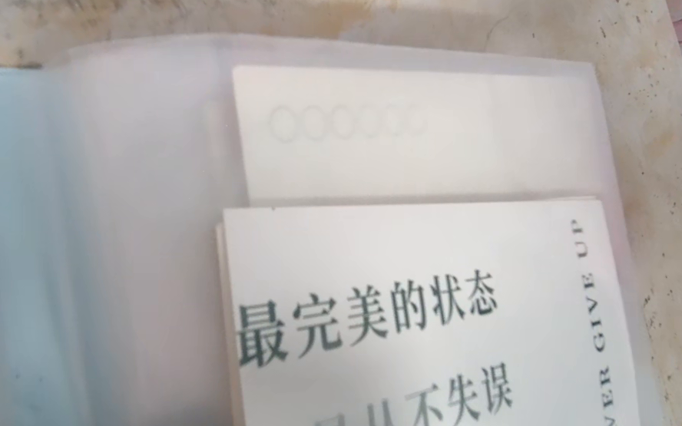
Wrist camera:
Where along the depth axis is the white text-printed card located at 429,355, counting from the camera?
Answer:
12.2 cm
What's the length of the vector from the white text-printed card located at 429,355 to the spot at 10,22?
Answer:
11.3 cm
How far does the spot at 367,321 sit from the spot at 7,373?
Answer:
7.2 cm
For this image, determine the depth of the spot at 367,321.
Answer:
11.4 cm
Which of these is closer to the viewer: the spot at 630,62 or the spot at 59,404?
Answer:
the spot at 59,404
